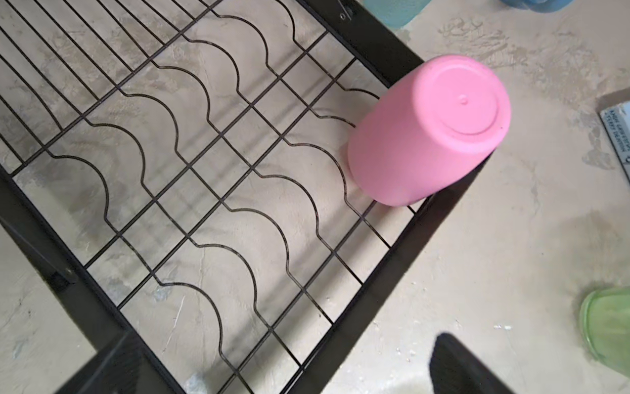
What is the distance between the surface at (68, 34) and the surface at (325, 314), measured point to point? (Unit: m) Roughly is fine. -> Roughly 0.31 metres
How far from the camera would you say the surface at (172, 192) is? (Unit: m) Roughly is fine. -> Roughly 0.27 metres
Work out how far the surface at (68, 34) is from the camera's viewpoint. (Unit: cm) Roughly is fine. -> Roughly 27 centimetres
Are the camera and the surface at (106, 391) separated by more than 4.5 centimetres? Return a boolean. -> True
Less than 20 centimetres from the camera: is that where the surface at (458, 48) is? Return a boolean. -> False
